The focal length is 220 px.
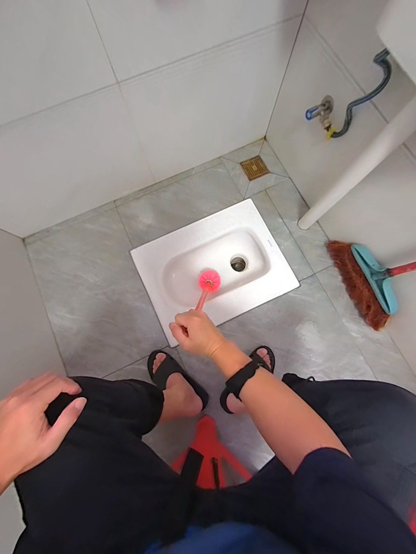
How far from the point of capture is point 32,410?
0.938ft

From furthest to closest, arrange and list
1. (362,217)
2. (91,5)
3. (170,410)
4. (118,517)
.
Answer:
(362,217), (170,410), (91,5), (118,517)

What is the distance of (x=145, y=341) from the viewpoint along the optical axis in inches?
30.87

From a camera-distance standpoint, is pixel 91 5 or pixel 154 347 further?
pixel 154 347

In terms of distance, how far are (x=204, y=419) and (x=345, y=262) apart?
72.1 cm

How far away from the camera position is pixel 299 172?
884 mm

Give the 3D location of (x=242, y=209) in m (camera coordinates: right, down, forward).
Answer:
(0.143, -0.279, 0.892)

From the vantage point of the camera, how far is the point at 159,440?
28.41 inches

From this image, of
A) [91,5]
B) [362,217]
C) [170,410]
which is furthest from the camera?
[362,217]

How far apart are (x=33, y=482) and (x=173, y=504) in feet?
0.695

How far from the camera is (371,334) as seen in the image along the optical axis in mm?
806

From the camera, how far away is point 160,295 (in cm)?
83.1

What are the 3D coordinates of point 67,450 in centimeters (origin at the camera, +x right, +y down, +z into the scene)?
(-22.3, 27.6, 34.3)

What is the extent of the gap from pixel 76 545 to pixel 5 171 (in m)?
0.896

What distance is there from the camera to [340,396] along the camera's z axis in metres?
0.377

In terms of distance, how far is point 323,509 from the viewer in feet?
0.785

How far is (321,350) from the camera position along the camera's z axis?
0.790 m

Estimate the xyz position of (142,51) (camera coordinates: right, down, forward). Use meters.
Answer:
(-0.152, -0.529, 0.502)

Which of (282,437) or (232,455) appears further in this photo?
(232,455)

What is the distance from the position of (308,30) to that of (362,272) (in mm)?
725

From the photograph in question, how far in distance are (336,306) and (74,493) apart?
878 millimetres

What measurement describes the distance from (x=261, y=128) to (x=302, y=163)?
0.235 meters

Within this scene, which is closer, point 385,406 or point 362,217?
point 385,406
